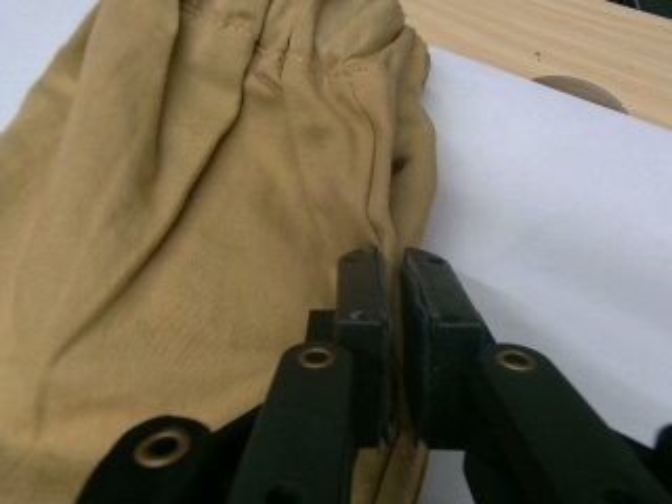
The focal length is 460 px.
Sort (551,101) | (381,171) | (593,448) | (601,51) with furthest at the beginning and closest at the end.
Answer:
(601,51)
(551,101)
(381,171)
(593,448)

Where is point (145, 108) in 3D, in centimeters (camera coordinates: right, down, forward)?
(-5.2, -3.9, 12.6)

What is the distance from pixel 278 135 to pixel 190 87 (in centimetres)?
3.0

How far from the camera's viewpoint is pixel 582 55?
20.2cm

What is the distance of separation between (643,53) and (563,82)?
0.142 ft

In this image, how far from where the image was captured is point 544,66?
0.20 m

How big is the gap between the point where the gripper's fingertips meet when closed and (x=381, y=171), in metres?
0.03

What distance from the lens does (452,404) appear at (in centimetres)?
7.4

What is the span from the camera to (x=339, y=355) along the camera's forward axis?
0.07 m

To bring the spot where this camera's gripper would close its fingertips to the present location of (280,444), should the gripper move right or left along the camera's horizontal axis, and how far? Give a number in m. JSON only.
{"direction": "left", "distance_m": 0.017}

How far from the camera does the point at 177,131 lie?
13.1 cm

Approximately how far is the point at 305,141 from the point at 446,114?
0.190 feet

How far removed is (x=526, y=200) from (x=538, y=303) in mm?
35

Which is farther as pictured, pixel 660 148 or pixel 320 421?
pixel 660 148

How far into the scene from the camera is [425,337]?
75 mm

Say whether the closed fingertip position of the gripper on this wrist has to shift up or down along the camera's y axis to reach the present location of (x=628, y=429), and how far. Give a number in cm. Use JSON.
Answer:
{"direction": "down", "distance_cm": 3.6}

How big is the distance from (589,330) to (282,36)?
5.09 inches

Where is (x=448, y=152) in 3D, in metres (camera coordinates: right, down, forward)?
(0.037, -0.033, 0.151)

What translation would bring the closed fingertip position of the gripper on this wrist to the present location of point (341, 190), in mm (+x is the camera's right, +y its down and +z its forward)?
(-9, -22, 5)

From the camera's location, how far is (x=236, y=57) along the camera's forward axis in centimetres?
14.4

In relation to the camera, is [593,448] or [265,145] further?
[265,145]

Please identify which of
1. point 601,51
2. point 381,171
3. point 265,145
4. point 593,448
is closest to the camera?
point 593,448

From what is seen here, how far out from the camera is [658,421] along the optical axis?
10.9 centimetres

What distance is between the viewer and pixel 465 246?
134mm

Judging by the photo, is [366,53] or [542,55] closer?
[366,53]

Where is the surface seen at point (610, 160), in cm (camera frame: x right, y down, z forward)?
(9.0, -3.0, 14.7)

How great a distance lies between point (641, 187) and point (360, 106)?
3.64 inches
